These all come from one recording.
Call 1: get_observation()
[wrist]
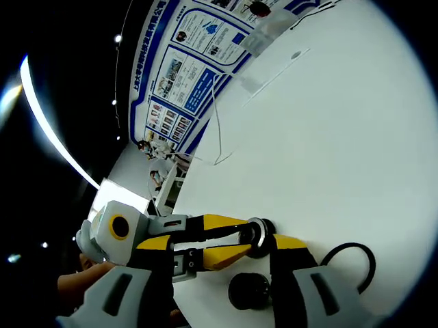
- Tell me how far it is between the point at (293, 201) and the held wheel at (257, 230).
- approx. 0.048 meters
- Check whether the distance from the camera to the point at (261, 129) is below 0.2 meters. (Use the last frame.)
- no
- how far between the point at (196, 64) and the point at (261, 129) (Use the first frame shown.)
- approx. 2.237 meters
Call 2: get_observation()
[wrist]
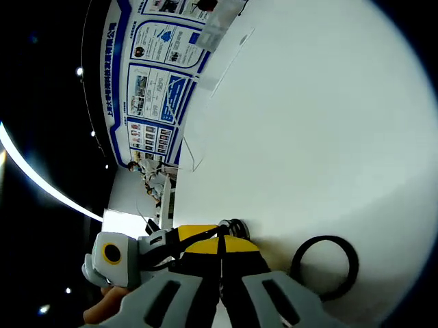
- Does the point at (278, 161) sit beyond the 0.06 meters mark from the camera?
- yes
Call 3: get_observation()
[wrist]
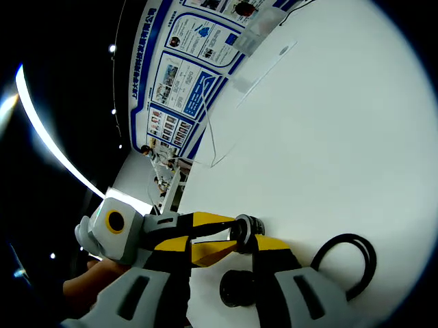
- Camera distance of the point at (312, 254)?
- approx. 0.075 meters
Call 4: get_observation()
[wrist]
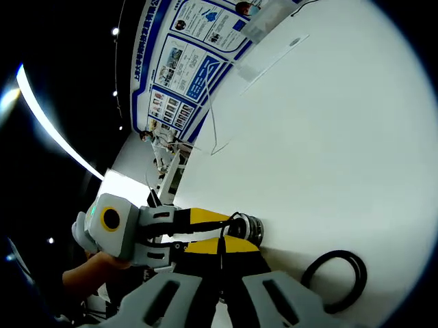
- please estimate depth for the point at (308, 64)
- approx. 0.157 meters
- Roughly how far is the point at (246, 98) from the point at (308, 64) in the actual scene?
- approx. 0.213 meters
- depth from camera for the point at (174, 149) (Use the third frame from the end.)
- approx. 3.402 meters
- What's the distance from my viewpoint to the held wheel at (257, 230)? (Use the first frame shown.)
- approx. 0.130 meters
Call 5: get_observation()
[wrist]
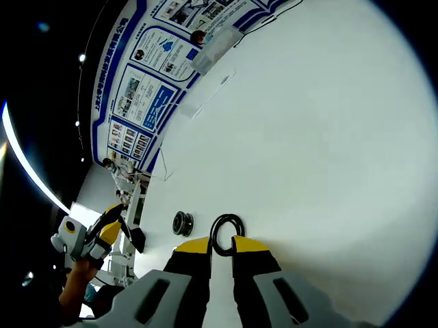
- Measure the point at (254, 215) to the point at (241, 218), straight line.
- approx. 0.017 meters
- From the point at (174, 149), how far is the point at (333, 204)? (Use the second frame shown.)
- approx. 3.590 meters
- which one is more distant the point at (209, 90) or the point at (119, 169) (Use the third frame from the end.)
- the point at (119, 169)
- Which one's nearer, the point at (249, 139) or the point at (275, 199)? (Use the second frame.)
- the point at (275, 199)
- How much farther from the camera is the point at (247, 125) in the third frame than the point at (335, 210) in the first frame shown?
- 0.210 meters
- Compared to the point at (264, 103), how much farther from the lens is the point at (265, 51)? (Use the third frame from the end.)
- approx. 0.180 meters
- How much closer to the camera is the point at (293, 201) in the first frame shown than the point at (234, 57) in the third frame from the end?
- 1.481 meters
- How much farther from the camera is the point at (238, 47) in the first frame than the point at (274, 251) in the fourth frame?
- 1.351 meters
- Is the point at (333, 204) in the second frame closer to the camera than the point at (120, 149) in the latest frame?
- yes
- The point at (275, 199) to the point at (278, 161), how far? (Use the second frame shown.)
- approx. 0.032 meters
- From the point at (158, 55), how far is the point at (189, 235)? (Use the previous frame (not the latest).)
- approx. 2.683 meters
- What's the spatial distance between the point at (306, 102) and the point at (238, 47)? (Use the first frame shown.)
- approx. 2.045 meters
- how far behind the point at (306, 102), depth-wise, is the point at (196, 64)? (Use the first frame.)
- approx. 1.624 meters
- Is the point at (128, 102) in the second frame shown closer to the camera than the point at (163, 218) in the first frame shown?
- no
